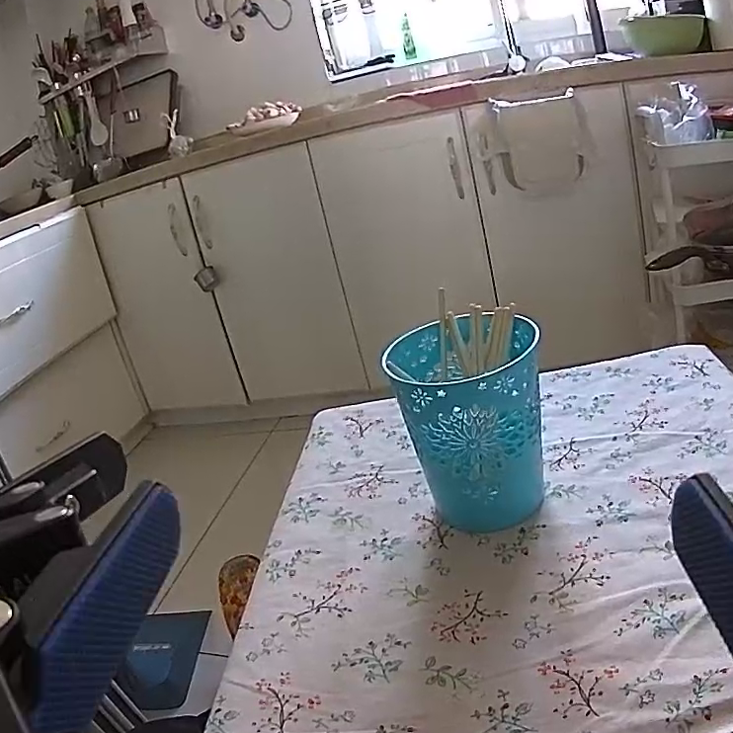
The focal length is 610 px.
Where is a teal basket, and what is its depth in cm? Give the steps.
Position in the image: (473, 429)
Edges: (409, 431), (540, 420)
Size in the image = √((540 − 409)² + (431 − 420)²) = 131 px
Physical size ≈ 10.5 cm
Depth = focal length × physical size ÷ size in the image = 610 × 10.5 ÷ 131 = 48.9 cm
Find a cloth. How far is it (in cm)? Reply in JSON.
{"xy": [407, 665], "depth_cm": 37.5}
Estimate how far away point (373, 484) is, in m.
0.599
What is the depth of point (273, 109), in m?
1.573
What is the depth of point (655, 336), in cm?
133.5
